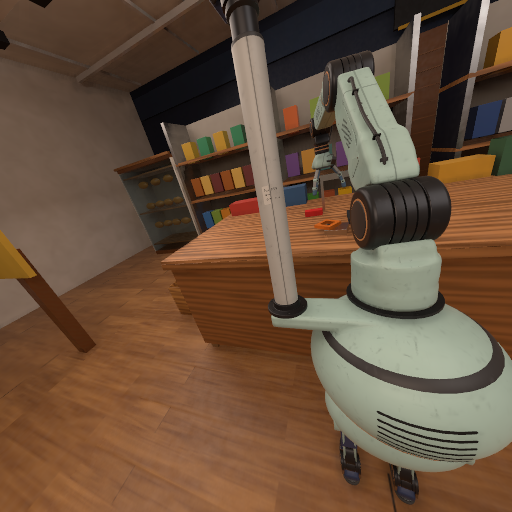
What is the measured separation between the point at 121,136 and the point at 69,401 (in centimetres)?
537.6

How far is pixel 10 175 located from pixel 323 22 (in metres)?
5.611

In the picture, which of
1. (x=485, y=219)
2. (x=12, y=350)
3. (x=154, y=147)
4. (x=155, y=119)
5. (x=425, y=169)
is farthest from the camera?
(x=154, y=147)

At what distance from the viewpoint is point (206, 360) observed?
1.527 m

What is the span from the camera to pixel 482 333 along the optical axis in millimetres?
326

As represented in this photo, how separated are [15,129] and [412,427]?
17.655 feet

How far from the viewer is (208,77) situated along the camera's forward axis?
4153 millimetres

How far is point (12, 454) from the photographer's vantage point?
1224mm

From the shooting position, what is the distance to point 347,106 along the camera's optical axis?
1.341ft

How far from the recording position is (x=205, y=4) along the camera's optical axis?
295.8 cm

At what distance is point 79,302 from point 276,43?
560.0 cm

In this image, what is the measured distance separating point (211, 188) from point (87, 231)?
10.305 ft

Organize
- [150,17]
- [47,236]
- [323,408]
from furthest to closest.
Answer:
[47,236] > [150,17] > [323,408]

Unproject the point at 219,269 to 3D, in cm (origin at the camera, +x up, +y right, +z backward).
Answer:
(-8.3, -22.4, -119.7)

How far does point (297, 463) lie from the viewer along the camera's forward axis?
2.962 feet

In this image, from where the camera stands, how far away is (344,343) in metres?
0.361

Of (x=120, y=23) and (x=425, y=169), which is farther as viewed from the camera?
(x=425, y=169)

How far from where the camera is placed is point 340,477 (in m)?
0.835

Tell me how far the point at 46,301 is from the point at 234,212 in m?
1.823

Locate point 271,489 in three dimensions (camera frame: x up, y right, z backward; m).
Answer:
(-1.017, 0.068, -0.849)

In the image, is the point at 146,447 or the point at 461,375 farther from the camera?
the point at 146,447

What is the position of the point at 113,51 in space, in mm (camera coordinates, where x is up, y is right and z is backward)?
(3520, -2453, -3355)

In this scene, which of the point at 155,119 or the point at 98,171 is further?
the point at 155,119
